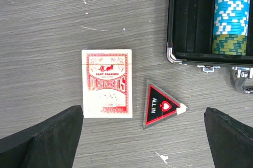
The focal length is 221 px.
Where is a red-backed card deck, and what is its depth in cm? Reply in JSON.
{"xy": [107, 82], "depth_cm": 28.9}
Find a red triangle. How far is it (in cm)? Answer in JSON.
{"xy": [161, 104], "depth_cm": 30.1}
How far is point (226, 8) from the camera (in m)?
0.253
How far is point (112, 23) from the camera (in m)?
0.301
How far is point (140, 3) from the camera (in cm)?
29.8
